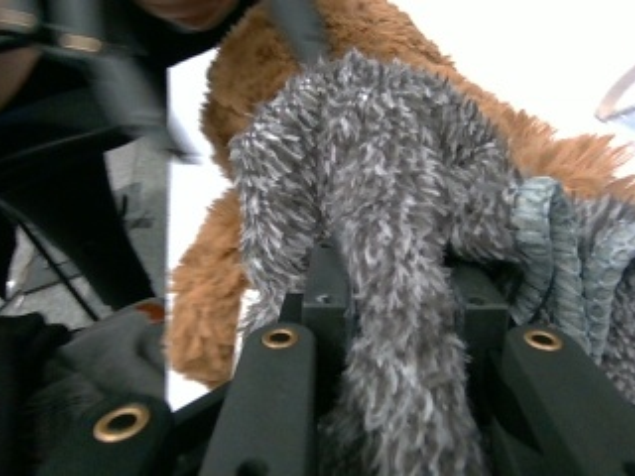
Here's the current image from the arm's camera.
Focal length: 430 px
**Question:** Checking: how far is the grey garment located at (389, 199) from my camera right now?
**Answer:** About 0.083 m.

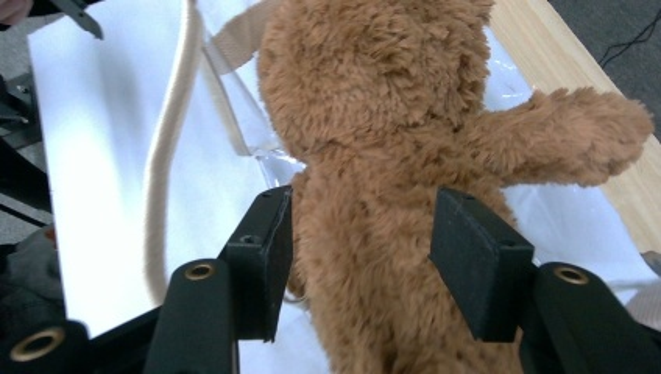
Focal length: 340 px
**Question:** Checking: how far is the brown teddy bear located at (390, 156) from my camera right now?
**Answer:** About 0.156 m.

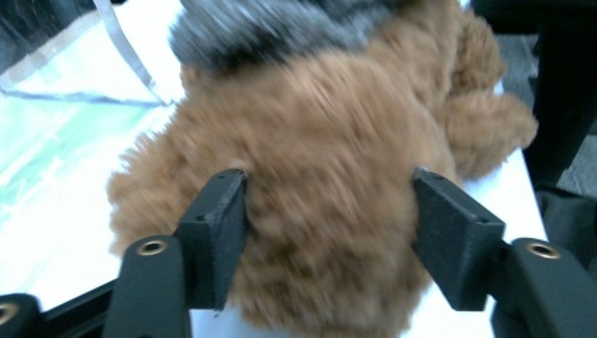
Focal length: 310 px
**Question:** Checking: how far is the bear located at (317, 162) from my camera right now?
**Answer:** About 0.085 m.

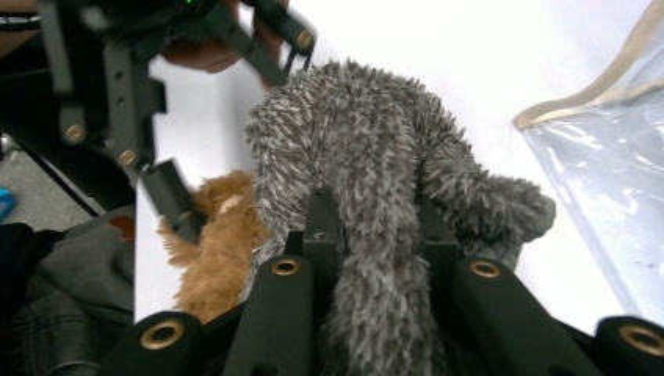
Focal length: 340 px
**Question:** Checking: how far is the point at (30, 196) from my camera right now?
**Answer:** About 1.111 m.

